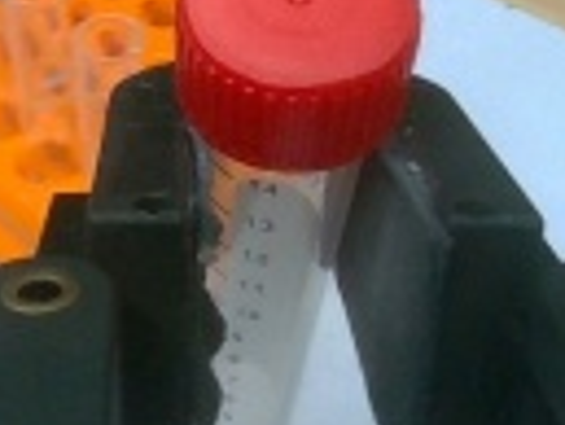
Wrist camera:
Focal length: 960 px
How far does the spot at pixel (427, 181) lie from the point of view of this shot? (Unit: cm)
Maybe 7.9 centimeters.
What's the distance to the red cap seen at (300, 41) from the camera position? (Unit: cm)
The depth is 7.0 centimeters.
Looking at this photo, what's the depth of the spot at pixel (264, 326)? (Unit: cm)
9.9 centimeters or so.
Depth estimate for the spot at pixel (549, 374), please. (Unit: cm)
7.0 centimeters, roughly.
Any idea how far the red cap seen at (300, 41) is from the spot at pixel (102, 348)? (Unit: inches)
1.0 inches or so.
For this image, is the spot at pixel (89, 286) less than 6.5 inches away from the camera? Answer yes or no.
yes
